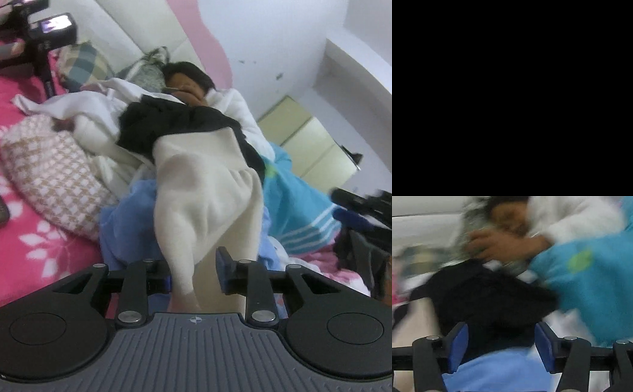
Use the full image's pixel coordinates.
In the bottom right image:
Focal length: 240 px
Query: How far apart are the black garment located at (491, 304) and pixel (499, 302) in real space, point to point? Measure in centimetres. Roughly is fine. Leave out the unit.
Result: 1
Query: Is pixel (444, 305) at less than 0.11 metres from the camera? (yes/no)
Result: No.
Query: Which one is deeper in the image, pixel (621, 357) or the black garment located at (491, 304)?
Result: black garment located at (491, 304)
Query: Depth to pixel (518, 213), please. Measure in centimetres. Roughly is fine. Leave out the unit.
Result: 68
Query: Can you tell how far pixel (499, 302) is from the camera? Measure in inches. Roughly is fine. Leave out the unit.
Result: 11
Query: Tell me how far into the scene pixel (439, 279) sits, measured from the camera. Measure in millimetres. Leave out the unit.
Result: 316
